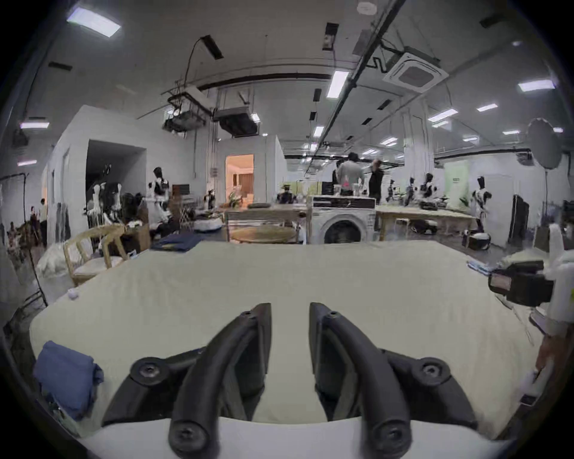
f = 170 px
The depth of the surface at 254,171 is 19.9 feet.
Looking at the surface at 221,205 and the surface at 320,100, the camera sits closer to the surface at 221,205.
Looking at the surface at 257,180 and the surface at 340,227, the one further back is the surface at 257,180.
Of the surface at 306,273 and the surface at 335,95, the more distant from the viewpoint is the surface at 335,95.
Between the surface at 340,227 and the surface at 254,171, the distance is 17.6 feet.
